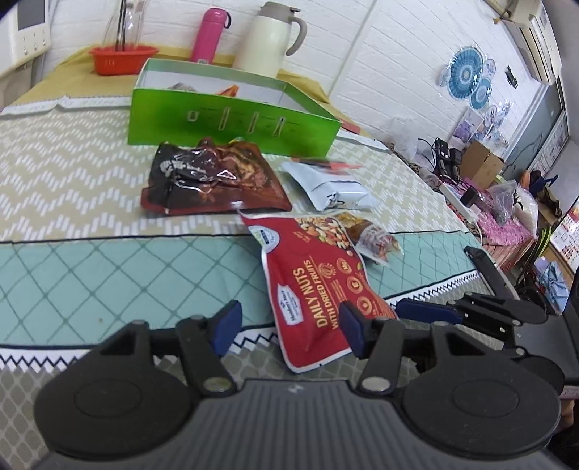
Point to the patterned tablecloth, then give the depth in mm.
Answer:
(72, 260), 136 mm

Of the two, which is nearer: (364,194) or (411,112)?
(364,194)

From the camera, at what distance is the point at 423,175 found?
2.936 ft

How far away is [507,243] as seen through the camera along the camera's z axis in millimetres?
962

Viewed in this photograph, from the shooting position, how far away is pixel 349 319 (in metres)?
0.116

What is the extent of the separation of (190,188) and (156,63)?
1.041ft

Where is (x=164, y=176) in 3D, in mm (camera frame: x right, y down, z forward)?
(-119, -56, 213)

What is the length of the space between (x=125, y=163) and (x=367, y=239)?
9.99 inches

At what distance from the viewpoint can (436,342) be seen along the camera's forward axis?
0.074 meters

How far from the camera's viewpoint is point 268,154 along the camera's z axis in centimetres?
34.8

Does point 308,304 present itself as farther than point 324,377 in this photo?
Yes

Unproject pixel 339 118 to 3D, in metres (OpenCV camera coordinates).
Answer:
(0.117, -0.348, 0.706)

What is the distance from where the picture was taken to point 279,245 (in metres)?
0.203

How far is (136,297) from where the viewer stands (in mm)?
144

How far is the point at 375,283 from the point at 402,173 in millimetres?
374

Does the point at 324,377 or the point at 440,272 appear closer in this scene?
the point at 324,377

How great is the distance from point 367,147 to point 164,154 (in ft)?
1.515

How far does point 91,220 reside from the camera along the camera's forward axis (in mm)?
164
